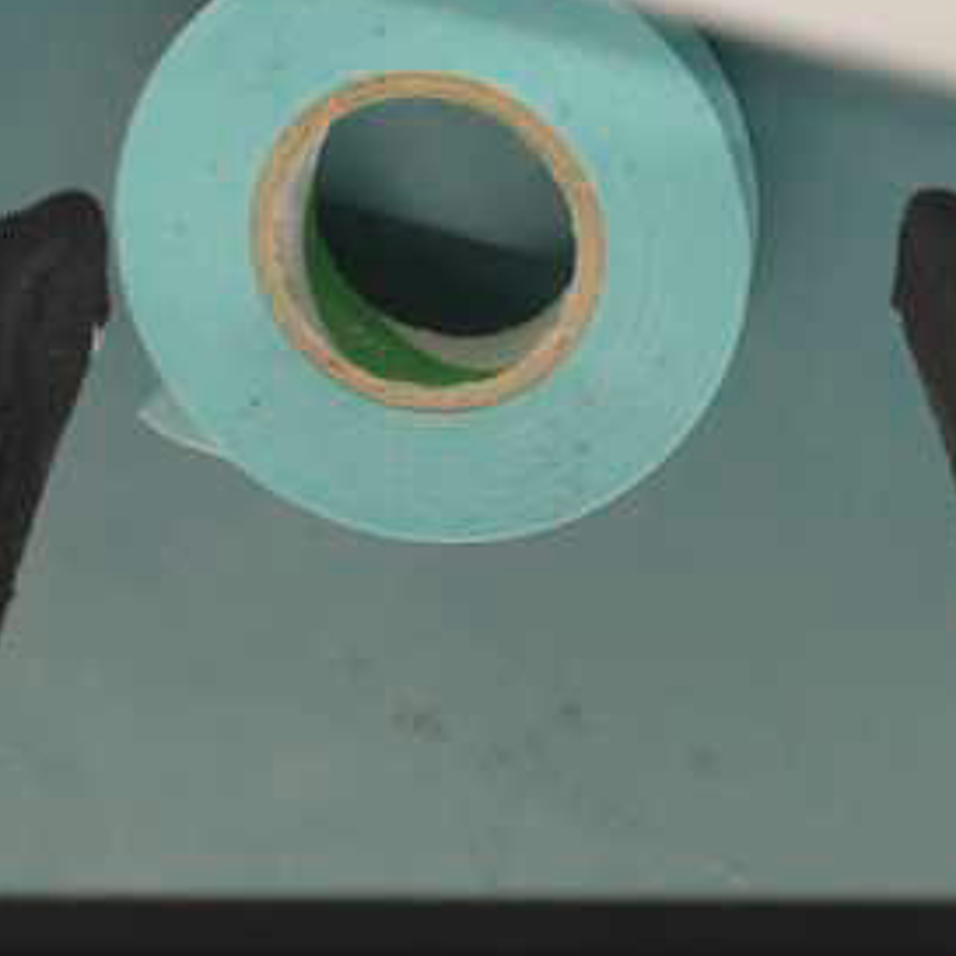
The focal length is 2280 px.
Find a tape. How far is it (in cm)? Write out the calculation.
Pixel: (407, 432)
Endpoints: (122, 174), (737, 328)
Apparent span = sqrt((737 - 122)^2 + (328 - 174)^2) = 634 px
Real span: about 5.3 cm
Distance from the camera = focal length * real span / apparent span = 2280 * 5.3 / 634 = 19.1 cm
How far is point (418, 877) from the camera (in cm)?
21.9
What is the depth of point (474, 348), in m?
0.197
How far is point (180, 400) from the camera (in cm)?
19.5
